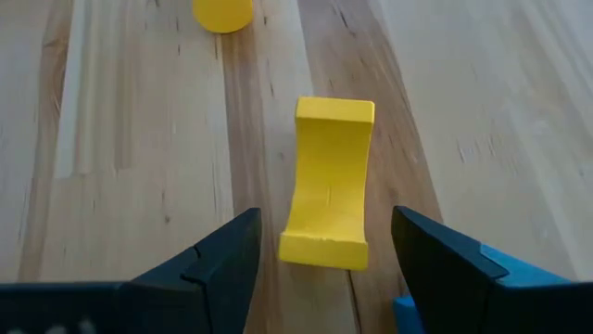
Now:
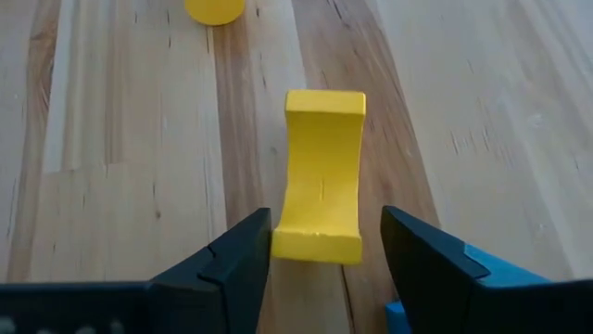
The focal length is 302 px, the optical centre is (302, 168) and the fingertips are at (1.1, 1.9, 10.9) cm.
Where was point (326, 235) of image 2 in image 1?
[332, 240]
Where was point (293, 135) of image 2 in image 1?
[302, 142]
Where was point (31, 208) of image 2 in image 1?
[43, 212]
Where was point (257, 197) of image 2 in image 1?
[264, 202]
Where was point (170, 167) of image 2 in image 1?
[179, 172]
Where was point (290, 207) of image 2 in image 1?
[297, 212]
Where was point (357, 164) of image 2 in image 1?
[364, 172]
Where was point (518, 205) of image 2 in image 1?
[522, 211]
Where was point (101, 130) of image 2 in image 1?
[111, 136]
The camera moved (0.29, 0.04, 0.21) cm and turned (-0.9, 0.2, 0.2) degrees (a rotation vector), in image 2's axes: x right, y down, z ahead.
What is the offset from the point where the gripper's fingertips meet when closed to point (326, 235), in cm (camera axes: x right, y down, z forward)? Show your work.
Match in image 1: (332, 240)
Lens distortion: small
With the camera's turn undone = (332, 240) rotated by (0.9, -0.2, -0.2) degrees = (331, 235)
Parallax in x = 331 - 326 = 5 px, too small to triangulate
Depth by eye ≈ 9.7 cm
Right of the camera = (x - centre x) × depth / focal length = (326 - 302) × 9.7 / 302 = 0.8 cm
Down from the camera = (y - centre y) × depth / focal length = (235 - 168) × 9.7 / 302 = 2.2 cm
Offset = (right, down, depth) - fingertips = (0.8, 2.2, 9.7) - (1.1, 1.9, 10.9) = (-0.3, 0.3, -1.2) cm
Between the fingers? yes
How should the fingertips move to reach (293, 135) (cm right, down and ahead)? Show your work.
Match in image 1: (302, 142)
Lens distortion: small
With the camera's turn undone = (302, 142) rotated by (0.9, -0.2, -0.2) degrees = (301, 137)
Parallax in x = 301 - 293 = 8 px, too small to triangulate
Depth by eye ≈ 11.1 cm
Right of the camera = (x - centre x) × depth / focal length = (293 - 302) × 11.1 / 302 = -0.3 cm
Down from the camera = (y - centre y) × depth / focal length = (135 - 168) × 11.1 / 302 = -1.2 cm
Offset = (right, down, depth) - fingertips = (-0.3, -1.2, 11.1) - (1.1, 1.9, 10.9) = (-1.4, -3.1, 0.2) cm
Between the fingers? no
